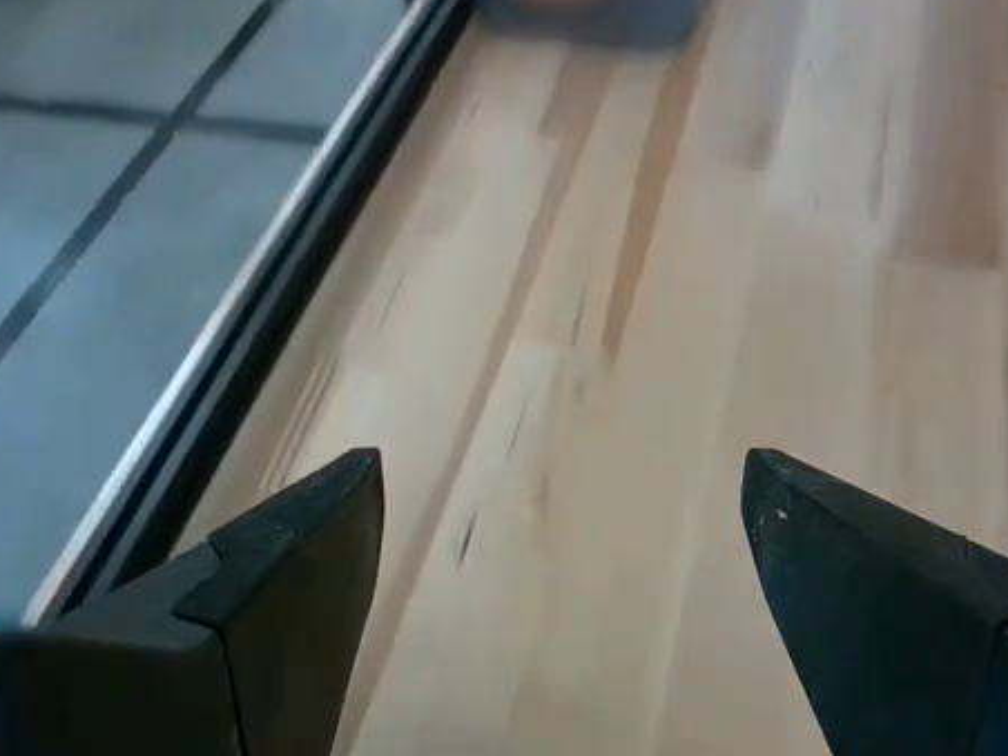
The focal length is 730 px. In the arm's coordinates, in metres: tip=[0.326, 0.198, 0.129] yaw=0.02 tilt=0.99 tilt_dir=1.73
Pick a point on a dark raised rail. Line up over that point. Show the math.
Dark raised rail: pixel (270, 335)
Going straight down, the gripper lands at: (633, 682)
Gap right in the image: about -0.138 m
Gap up in the image: about 0.140 m
Image right, in the arm's axes = (cos(yaw), sin(yaw)) = (cos(0.02), sin(0.02)) = (1.000, 0.020)
Image up, in the arm's axes = (-sin(yaw), cos(yaw)) = (-0.020, 1.000)
Move = gap right * image right + gap up * image up = -0.138 * (1.000, 0.020) + 0.140 * (-0.020, 1.000) = (-0.141, 0.137) m
Goal = tip + move = (0.326, 0.198) + (-0.141, 0.137) = (0.185, 0.335) m
Length of the move = sqrt((-0.141)^2 + 0.137^2) = 0.197 m
Lined up before moving (within 0.02 m)? 0.197 >= 0.02, so no
